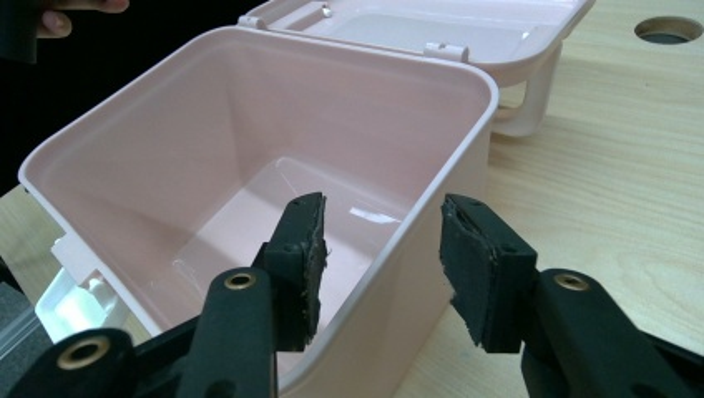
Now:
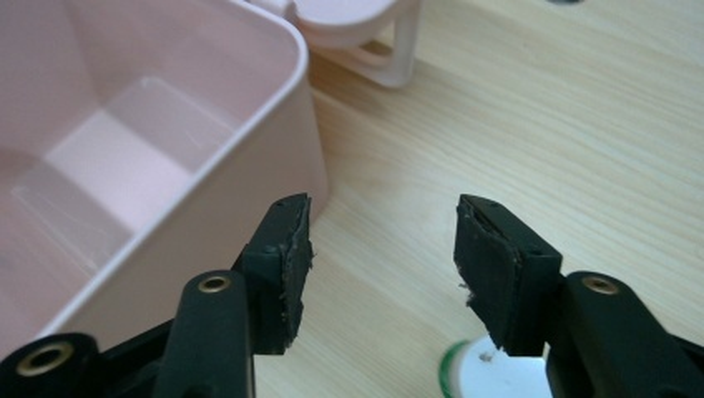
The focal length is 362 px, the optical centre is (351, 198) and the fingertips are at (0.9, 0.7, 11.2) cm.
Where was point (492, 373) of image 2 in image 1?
out of view
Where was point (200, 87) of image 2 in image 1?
[334, 158]
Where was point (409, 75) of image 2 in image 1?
[540, 123]
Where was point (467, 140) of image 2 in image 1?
[613, 178]
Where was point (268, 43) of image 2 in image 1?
[442, 93]
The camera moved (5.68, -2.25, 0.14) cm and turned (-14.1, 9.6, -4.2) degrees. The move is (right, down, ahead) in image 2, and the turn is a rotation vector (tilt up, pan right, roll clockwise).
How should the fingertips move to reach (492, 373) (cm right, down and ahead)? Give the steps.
Same point in image 1: out of view, so can't triangulate
Depth ≈ 15.1 cm
Right of the camera = (x - centre x) · depth / focal length = (492 - 351) · 15.1 / 362 = 5.9 cm
Down from the camera = (y - centre y) · depth / focal length = (373 - 198) · 15.1 / 362 = 7.3 cm
From the fingertips = (right, down, depth) - fingertips = (5.9, 7.3, 15.1) - (0.9, 0.7, 11.2) = (5.0, 6.6, 3.9) cm
Would closing now pinch that exact spot? no
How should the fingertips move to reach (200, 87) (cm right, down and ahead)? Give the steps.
Same point in image 1: (334, 158)
Lens distortion: small
Corrected for the turn = (334, 158) rotated by (14.1, -9.6, 4.2) degrees = (276, 58)
Shift in x = 276 - 200 = 76 px
Pixels from centre = 276 - 351 = -75 px
Depth = (focal length · move right - pixels from centre · move ahead) / shift = (362 · 5.68 - (-75) · 0.14) / 76 = (2056.16 - (-10.5)) / 76 = 2066.66 / 76 = 27.2 cm
Right of the camera = (x - centre x) · depth / focal length = (200 - 351) · 27.2 / 362 = -11.3 cm
Down from the camera = (y - centre y) · depth / focal length = (87 - 198) · 27.2 / 362 = -8.3 cm
From the fingertips = (right, down, depth) - fingertips = (-11.3, -8.3, 27.2) - (0.9, 0.7, 11.2) = (-12.2, -9.0, 16.0) cm
Would closing now pinch that exact spot? no
